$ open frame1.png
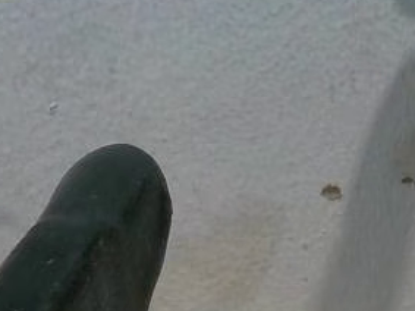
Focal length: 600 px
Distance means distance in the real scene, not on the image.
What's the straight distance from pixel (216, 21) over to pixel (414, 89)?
Measured in 3D, the distance from pixel (216, 21) to pixel (414, 89) is 8.3 cm.
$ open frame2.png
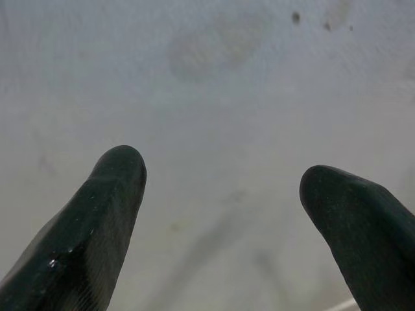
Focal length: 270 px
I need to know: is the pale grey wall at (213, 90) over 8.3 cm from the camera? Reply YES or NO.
YES.
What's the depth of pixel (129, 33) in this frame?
Seen from the camera, pixel (129, 33) lies at a depth of 15.1 cm.
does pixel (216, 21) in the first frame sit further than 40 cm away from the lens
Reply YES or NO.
NO.
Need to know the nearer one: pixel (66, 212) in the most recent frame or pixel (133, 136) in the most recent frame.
Comparing how far pixel (66, 212) in the most recent frame and pixel (133, 136) in the most recent frame are from the camera, the nearer is pixel (66, 212) in the most recent frame.
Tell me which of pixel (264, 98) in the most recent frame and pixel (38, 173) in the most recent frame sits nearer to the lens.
Between pixel (264, 98) in the most recent frame and pixel (38, 173) in the most recent frame, the one more in the foreground is pixel (38, 173) in the most recent frame.
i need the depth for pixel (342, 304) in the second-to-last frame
The camera is separated from pixel (342, 304) in the second-to-last frame by 25.3 cm.
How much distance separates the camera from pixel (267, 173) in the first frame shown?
From the lens, pixel (267, 173) in the first frame shown is about 22.6 cm away.
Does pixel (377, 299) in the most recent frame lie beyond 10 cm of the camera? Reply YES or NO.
NO.
